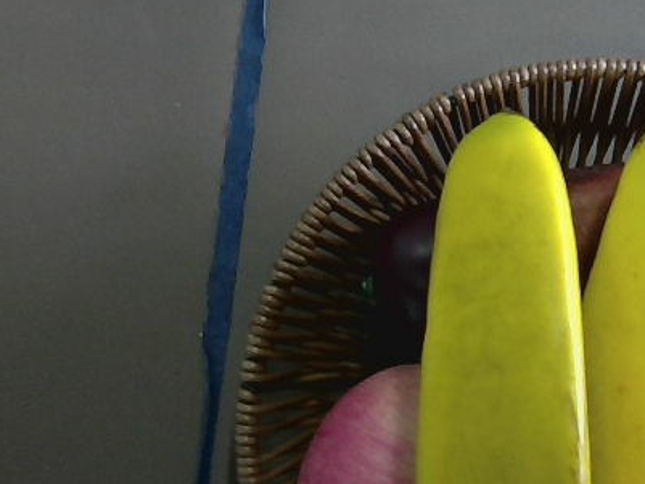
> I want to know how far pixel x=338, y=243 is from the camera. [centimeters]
about 24.7 cm
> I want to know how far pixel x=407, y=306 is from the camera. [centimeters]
about 23.0 cm
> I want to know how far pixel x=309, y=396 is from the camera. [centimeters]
about 25.8 cm
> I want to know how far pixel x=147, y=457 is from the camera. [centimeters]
about 28.8 cm
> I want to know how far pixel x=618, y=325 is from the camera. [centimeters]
about 18.1 cm
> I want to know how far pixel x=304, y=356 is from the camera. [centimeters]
about 25.3 cm
